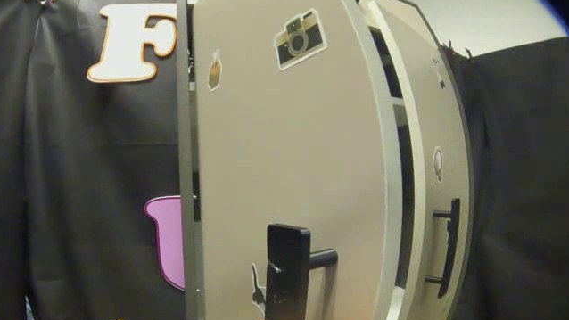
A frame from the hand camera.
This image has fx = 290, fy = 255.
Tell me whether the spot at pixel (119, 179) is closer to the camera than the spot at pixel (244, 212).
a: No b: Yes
a
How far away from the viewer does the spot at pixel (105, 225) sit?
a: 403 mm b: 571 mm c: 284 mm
b
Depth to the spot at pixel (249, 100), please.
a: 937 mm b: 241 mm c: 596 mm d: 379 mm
b
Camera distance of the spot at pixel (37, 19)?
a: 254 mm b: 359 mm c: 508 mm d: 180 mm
c
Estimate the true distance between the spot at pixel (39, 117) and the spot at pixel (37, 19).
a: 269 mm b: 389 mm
b
